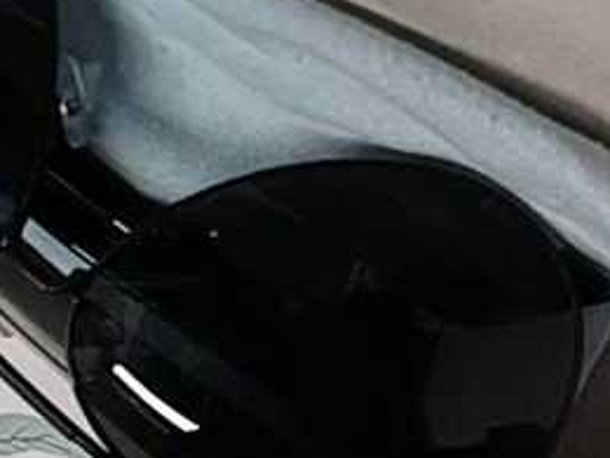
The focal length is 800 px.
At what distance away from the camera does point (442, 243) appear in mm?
92

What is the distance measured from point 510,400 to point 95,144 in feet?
0.23

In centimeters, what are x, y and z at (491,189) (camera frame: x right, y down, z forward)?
(2.2, -0.4, 9.2)

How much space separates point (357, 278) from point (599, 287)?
29mm

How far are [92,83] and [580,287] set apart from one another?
0.247 feet

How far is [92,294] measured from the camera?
9.9cm

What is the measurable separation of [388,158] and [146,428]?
0.149 feet

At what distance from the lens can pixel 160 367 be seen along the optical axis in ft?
0.31

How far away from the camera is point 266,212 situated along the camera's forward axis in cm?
9.6

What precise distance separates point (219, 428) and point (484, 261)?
1.45 inches

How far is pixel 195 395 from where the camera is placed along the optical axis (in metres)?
0.09

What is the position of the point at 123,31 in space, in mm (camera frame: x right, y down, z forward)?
(-27, -29, 114)

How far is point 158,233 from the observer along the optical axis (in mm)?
98

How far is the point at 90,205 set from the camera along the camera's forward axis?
0.11 meters

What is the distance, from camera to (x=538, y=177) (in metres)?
0.09

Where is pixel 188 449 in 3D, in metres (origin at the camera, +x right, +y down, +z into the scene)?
(-0.014, 0.027, 0.095)

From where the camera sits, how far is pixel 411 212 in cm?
9.3
